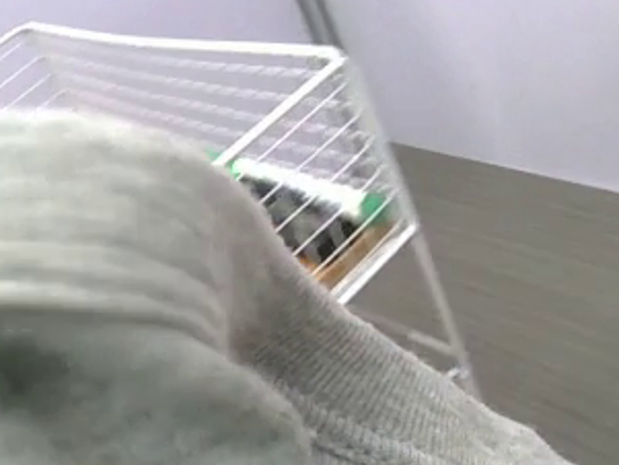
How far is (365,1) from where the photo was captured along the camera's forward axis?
1.015 metres

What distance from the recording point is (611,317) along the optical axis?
78.8 centimetres

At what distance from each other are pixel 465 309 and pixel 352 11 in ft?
1.348

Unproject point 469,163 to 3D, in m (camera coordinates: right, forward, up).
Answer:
(0.202, 1.068, 0.085)

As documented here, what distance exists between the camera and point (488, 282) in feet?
2.897

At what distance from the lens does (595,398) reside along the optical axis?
2.367 ft

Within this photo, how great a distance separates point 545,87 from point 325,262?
0.658 metres

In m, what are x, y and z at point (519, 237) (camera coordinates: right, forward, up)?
(0.231, 0.924, -0.008)

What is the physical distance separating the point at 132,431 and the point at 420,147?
1.082 m

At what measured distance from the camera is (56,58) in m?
0.504

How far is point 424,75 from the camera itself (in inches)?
40.46

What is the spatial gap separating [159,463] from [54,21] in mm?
862

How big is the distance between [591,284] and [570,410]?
159 millimetres

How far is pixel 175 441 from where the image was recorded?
2.96 inches

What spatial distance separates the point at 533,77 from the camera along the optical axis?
90.8 cm

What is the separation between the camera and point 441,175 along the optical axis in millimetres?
1067

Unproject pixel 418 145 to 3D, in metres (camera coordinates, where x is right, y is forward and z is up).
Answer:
(0.145, 1.130, 0.116)
